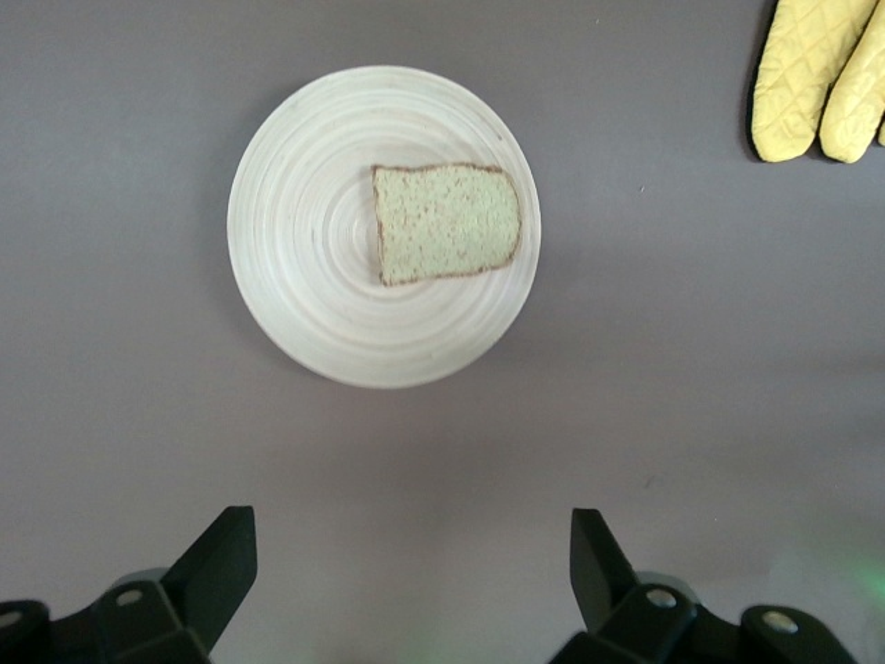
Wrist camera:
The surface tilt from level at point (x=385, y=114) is 23 degrees.
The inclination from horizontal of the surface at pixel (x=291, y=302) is 23 degrees.
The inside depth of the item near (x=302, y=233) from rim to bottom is 0.035 m.
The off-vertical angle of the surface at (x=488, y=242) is 78 degrees.
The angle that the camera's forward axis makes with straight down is 19 degrees.
